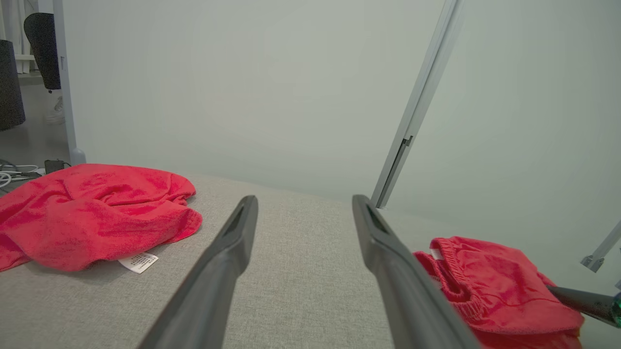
1. How much more distant than the spot at pixel [389, 277] is the spot at pixel [398, 91]?
A) 135 cm B) 290 cm C) 29 cm D) 62 cm
D
2. How far does the spot at pixel [350, 138] lie from the point of view of this shot?
A) 74 cm B) 34 cm C) 158 cm D) 16 cm
A
3. What's the spatial distance between the spot at pixel [398, 91] and the spot at pixel [389, 277]?
A) 25 cm B) 36 cm C) 51 cm D) 71 cm
D
4. What's the distance from my viewpoint to the spot at pixel [216, 114]?
A) 37 cm B) 68 cm
B
